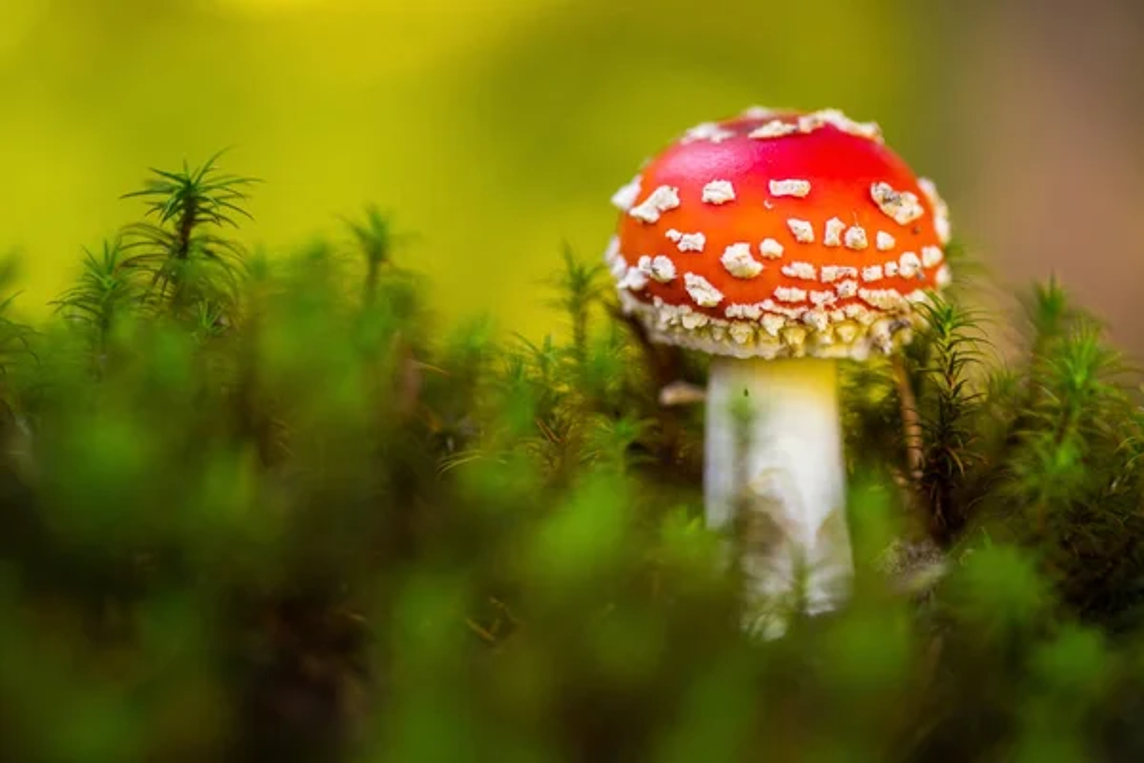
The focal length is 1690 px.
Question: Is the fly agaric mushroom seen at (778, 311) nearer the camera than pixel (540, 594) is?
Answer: Nope.

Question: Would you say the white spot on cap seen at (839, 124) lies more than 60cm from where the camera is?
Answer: Nope.

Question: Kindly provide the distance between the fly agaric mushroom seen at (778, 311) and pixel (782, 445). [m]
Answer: 0.031

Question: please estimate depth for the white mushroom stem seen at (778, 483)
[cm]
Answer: 29.5

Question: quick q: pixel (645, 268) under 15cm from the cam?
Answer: Nope.

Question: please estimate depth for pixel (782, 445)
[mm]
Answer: 297

